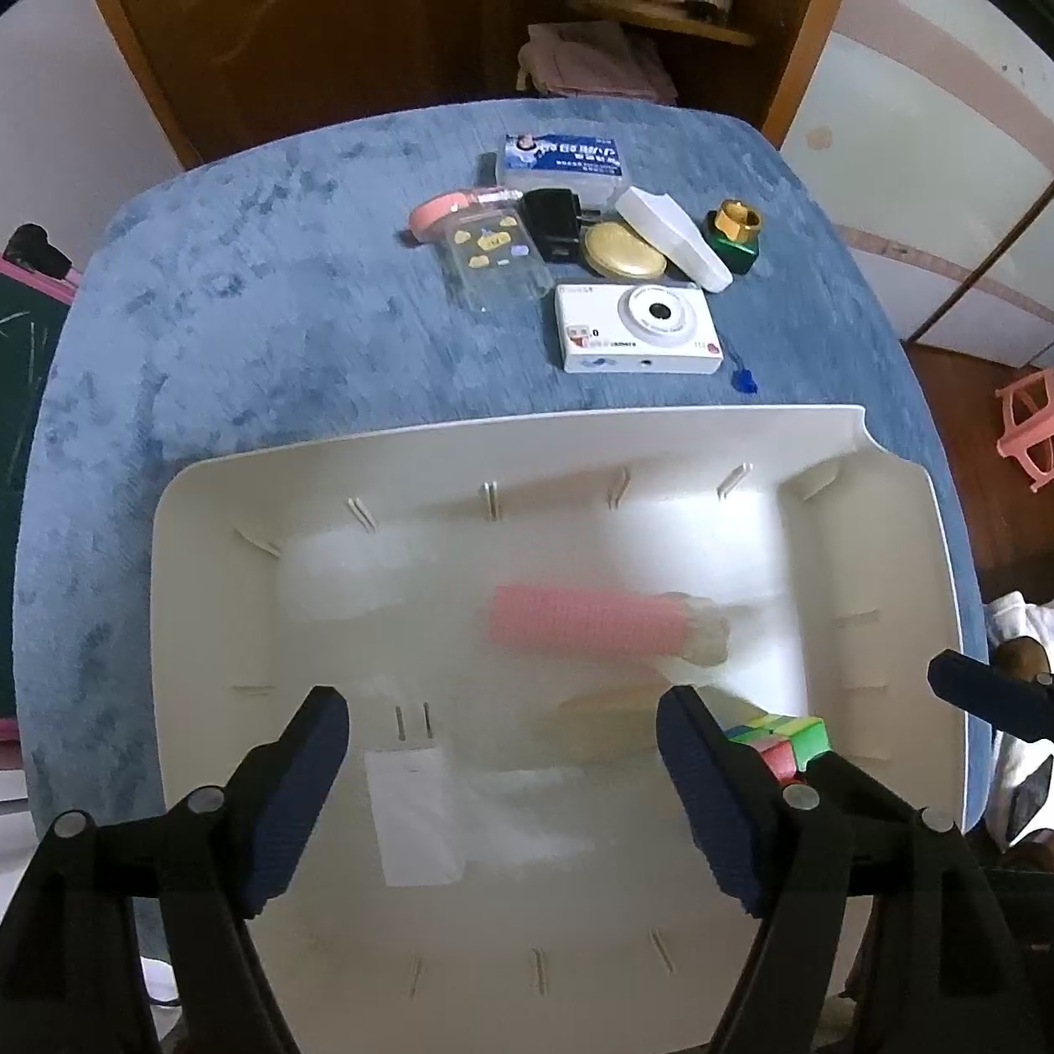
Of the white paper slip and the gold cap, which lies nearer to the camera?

the white paper slip

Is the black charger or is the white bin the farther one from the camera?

the black charger

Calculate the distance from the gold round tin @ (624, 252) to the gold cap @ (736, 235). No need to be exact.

about 8 cm

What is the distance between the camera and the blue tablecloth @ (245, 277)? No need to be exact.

about 29 cm

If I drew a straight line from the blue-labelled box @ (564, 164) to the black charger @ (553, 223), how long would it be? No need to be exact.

about 6 cm

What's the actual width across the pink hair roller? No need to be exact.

about 3 cm

